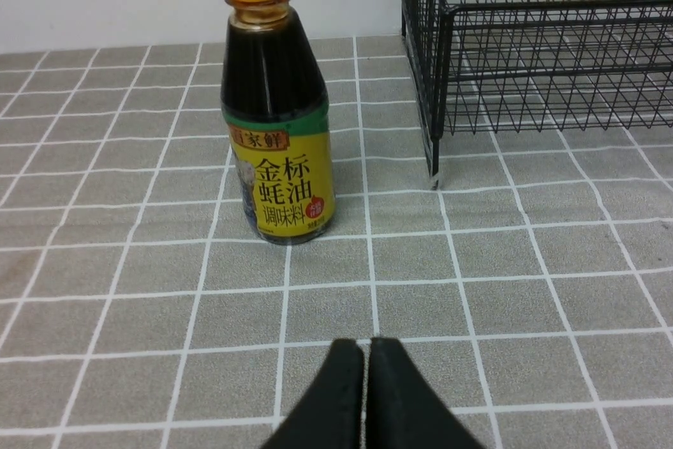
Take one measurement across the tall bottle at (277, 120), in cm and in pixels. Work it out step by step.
Physical size ~ 5.2 cm
Opposite edges: (228, 124), (326, 117)
Size in pixels = sqrt((326 - 228)**2 + (124 - 117)**2) = 98 px
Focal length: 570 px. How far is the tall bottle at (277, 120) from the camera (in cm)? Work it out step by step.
Depth = focal length * physical size / size in pixels = 570 * 5.2 / 98 = 30.2 cm
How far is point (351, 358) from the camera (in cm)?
10.3
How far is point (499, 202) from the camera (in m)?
0.38
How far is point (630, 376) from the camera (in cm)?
27.7
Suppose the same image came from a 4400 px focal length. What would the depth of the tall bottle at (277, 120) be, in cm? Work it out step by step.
Depth = focal length * physical size / size in pixels = 4400 * 5.2 / 98 = 233.5 cm
